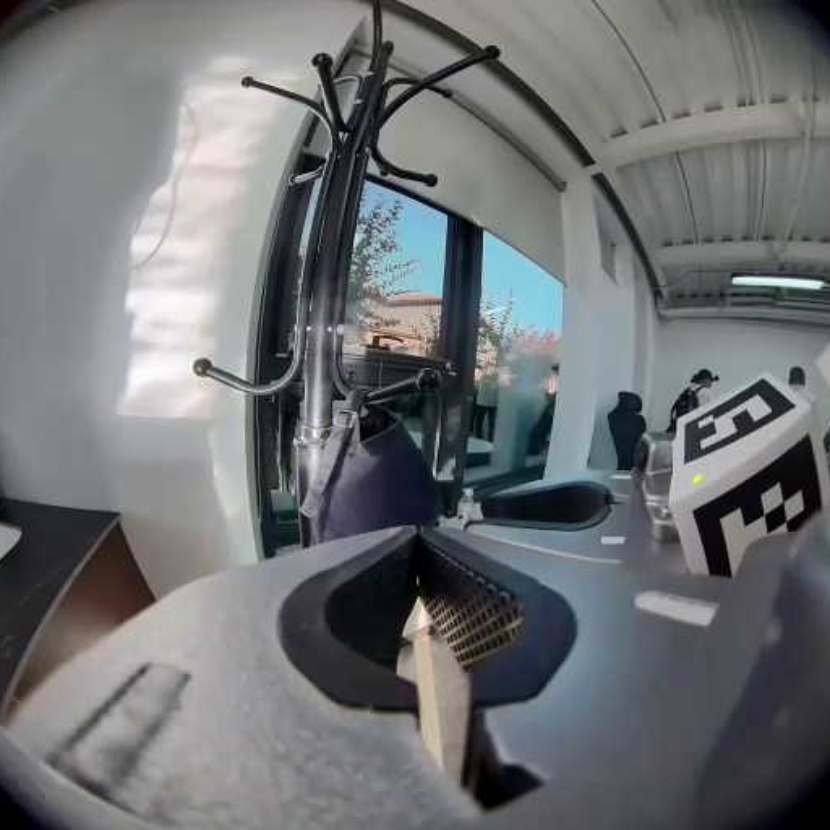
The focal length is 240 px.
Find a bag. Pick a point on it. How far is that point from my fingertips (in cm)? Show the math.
Where the fingertips would meet: pixel (428, 524), depth ≈ 11.0 cm
Bag: pixel (375, 479), depth ≈ 18.3 cm
Ahead = object depth − fingertip depth = 18.3 − 11.0 = 7.3 cm
Right of the fingertips ≈ -3.6 cm
Down from the fingertips ≈ -0.2 cm
Total distance = √(ahead² + right² + down²) = √(7.3² + (-3.6)² + (-0.2)²) = 8.1 cm
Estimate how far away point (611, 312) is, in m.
1.760
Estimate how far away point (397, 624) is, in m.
0.087
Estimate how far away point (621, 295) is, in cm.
170.6
